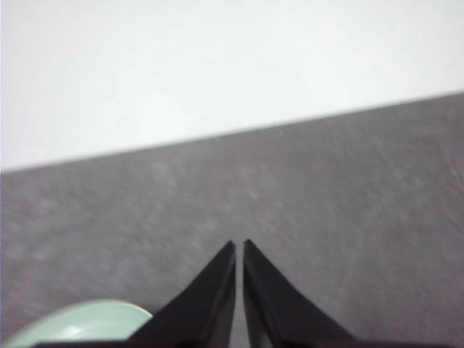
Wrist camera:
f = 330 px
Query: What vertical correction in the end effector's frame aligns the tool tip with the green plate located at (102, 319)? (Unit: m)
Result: down: 0.184 metres
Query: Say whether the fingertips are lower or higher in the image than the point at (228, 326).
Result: higher
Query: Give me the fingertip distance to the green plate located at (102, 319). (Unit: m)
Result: 0.273 metres
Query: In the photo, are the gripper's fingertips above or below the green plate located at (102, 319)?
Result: above
